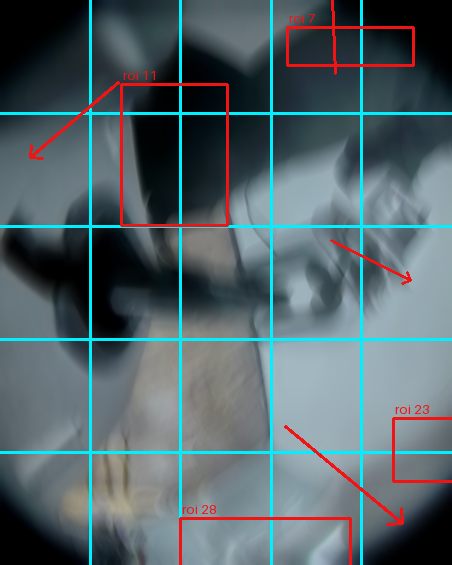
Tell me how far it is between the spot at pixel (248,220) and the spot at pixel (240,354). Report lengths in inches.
55.8 inches.
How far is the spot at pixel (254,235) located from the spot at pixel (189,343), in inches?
43.3 inches.
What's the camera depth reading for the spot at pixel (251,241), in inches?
45.9 inches.
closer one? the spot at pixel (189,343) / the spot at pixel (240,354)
The spot at pixel (189,343).
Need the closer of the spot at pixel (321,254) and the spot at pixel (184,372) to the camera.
The spot at pixel (321,254).
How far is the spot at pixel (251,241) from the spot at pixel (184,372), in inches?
51.9 inches.
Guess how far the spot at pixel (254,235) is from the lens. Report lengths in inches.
44.0 inches.
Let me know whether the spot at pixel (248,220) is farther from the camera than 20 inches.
Yes.
